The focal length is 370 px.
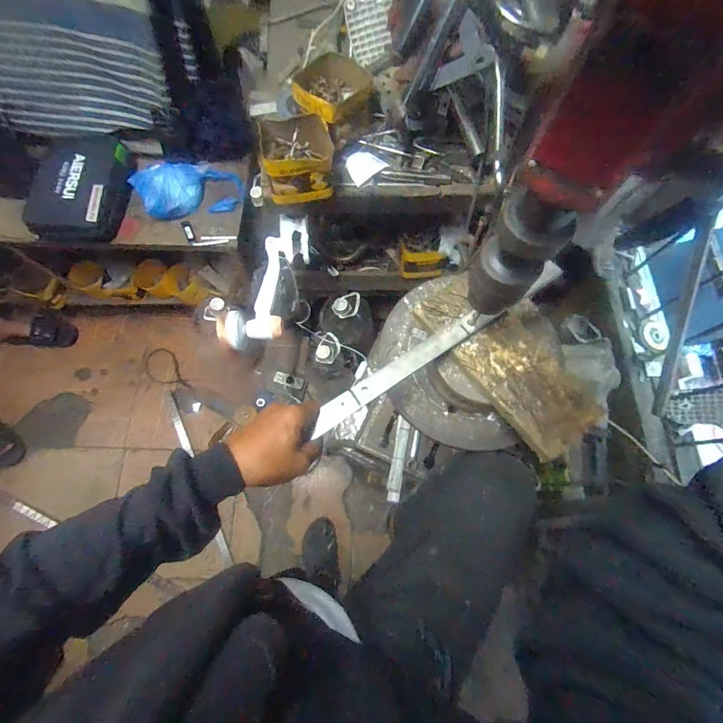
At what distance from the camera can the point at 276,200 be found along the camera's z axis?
69.9 cm

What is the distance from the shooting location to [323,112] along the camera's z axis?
66.9 centimetres

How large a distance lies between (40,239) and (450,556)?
1.33m

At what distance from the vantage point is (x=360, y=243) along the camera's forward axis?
3.562 ft

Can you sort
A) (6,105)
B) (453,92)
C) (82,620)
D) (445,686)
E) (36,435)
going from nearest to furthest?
(82,620)
(445,686)
(453,92)
(6,105)
(36,435)

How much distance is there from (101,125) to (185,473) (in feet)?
4.30

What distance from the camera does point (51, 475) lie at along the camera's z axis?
1283 mm

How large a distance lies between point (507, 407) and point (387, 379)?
0.14 metres

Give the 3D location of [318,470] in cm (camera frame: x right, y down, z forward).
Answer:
(-15.0, 38.3, 129.7)

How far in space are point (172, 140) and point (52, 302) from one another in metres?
0.68

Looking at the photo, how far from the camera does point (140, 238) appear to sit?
1060 mm

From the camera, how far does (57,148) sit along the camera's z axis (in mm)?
1051

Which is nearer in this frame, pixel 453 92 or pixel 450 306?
pixel 450 306

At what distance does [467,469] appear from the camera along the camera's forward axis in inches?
17.79

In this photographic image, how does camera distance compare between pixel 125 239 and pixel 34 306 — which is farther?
pixel 34 306

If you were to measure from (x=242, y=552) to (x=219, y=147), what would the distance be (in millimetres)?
1306

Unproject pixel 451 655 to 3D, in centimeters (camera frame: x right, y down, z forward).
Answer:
(9.1, 29.6, 37.4)

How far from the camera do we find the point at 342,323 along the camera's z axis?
1.17 meters

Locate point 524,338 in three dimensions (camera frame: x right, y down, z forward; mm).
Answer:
(196, -28, 444)

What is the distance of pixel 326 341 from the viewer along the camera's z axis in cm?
107.2

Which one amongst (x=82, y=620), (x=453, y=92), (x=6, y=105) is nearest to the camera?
(x=82, y=620)

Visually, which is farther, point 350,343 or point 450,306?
point 350,343

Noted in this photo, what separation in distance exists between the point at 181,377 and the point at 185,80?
92.8cm
